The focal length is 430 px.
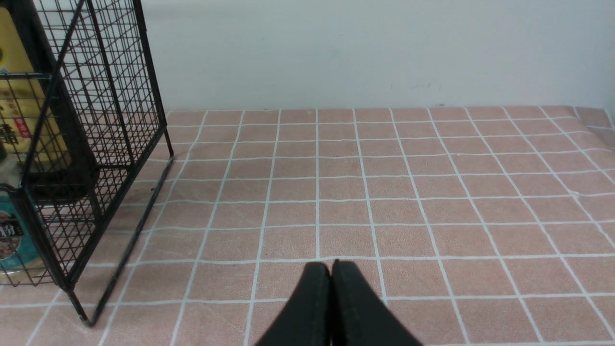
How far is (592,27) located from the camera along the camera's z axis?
0.557 meters

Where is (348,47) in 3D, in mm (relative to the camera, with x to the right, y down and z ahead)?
(41, -173, 568)

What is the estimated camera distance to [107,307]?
0.330 metres

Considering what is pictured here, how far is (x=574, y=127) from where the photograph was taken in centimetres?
55.6

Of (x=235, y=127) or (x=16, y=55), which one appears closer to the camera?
(x=16, y=55)

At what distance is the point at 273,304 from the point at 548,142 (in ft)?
1.298

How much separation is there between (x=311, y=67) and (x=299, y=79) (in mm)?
23

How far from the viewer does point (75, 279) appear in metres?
0.298

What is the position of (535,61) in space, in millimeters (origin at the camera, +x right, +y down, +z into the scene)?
(290, -159, 582)

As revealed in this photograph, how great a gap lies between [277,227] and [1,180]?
0.700 feet

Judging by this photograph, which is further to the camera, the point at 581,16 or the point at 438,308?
the point at 581,16

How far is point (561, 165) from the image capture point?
0.486 metres

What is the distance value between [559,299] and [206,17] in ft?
1.579

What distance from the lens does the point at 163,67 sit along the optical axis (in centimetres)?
57.8

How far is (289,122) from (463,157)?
0.740ft

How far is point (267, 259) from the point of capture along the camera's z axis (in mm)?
370

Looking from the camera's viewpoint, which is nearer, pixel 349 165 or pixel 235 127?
pixel 349 165

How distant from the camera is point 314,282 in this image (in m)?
0.101

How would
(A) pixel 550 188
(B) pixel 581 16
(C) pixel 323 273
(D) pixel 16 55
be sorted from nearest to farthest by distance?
(C) pixel 323 273 < (D) pixel 16 55 < (A) pixel 550 188 < (B) pixel 581 16

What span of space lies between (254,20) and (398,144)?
0.775ft

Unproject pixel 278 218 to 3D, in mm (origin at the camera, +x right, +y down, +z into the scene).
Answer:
(-36, 36, 414)

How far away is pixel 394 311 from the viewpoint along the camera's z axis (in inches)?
12.81

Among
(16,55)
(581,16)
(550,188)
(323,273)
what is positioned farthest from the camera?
(581,16)
